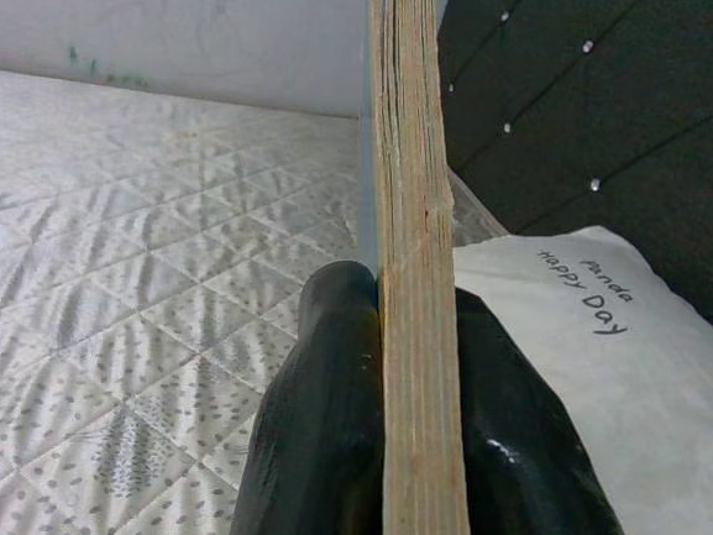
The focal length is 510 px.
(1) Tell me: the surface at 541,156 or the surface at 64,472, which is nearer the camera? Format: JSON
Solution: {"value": "surface at 64,472"}
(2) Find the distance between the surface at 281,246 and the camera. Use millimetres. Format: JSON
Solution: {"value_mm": 769}
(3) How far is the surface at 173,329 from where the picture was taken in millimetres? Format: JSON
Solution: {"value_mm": 582}
